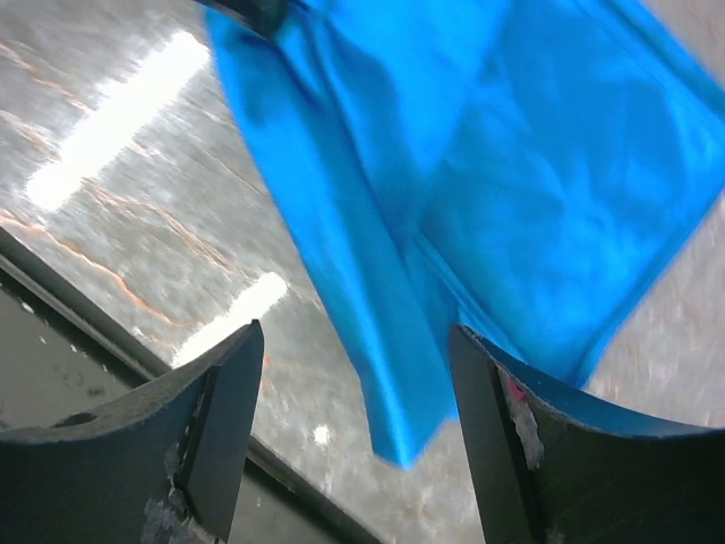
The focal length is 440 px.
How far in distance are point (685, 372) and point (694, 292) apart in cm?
5.9

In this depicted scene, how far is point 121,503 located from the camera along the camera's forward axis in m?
0.06

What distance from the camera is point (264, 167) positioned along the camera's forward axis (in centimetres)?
20.7

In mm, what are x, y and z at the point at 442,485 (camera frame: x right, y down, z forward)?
(55, 143, 296)

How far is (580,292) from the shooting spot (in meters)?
0.27

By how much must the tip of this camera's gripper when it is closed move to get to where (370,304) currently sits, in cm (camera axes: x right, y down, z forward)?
(0.7, -0.6, 6.6)

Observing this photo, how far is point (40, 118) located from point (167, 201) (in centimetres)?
6.3

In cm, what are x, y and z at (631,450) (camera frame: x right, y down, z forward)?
(3.1, 2.0, 5.0)

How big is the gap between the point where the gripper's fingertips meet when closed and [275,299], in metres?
0.10

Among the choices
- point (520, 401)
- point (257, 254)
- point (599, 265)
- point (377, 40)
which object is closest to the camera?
point (520, 401)

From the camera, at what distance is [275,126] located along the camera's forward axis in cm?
19.9

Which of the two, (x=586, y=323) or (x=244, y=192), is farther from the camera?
(x=586, y=323)

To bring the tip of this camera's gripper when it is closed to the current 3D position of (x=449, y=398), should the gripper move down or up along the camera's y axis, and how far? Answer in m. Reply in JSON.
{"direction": "down", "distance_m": 0.047}

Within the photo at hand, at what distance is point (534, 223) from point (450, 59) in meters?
0.10

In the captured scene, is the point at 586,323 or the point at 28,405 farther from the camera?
the point at 586,323

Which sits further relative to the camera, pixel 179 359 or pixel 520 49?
pixel 179 359

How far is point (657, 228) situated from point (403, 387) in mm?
179

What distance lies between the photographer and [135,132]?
204mm

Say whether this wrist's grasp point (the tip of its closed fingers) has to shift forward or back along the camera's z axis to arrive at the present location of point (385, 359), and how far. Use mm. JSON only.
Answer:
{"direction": "forward", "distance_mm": 69}

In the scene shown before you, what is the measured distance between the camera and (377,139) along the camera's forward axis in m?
0.22

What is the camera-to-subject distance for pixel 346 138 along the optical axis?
0.690 ft

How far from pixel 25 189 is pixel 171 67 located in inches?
3.54

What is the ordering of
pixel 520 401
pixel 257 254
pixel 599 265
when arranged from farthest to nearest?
pixel 599 265 → pixel 257 254 → pixel 520 401

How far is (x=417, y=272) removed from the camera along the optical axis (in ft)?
0.78

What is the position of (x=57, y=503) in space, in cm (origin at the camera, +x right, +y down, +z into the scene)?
(-3.7, 2.8, 5.3)

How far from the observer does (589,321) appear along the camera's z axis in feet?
0.90

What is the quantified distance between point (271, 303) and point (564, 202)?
171 mm
